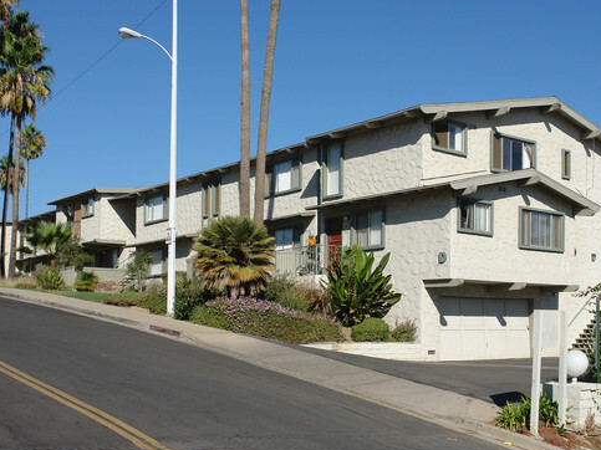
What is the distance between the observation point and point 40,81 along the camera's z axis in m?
38.6

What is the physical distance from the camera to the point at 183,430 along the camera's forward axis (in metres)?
8.95

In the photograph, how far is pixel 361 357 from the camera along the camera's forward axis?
58.0 feet

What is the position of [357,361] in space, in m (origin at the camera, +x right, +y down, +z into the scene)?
(1.34, 3.21, 16.76)

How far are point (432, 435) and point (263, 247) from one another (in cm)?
1153

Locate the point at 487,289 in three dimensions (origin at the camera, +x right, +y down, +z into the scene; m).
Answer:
(6.39, 2.20, 24.58)

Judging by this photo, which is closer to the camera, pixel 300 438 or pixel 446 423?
pixel 300 438

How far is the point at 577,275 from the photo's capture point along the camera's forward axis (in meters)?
26.4

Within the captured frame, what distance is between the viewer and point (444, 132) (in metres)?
24.1

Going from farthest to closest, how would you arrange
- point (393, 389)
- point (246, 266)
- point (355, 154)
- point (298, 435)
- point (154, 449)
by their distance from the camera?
point (355, 154) → point (246, 266) → point (393, 389) → point (298, 435) → point (154, 449)

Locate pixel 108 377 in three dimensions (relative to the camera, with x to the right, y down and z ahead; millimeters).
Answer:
(-3250, 2586, 11976)

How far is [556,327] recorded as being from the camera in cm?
1112

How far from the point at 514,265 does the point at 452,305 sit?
8.09 ft

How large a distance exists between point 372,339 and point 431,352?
2.51 metres

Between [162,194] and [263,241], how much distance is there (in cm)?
1708

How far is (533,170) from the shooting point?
23.9 meters

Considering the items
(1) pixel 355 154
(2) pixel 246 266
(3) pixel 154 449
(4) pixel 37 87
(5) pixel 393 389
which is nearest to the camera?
(3) pixel 154 449

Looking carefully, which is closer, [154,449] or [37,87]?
[154,449]

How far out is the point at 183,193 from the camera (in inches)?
1444

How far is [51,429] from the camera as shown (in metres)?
8.44

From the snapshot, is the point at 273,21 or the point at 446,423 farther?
the point at 273,21

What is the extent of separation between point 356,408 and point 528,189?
15103mm

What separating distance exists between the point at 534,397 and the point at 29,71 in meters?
34.3
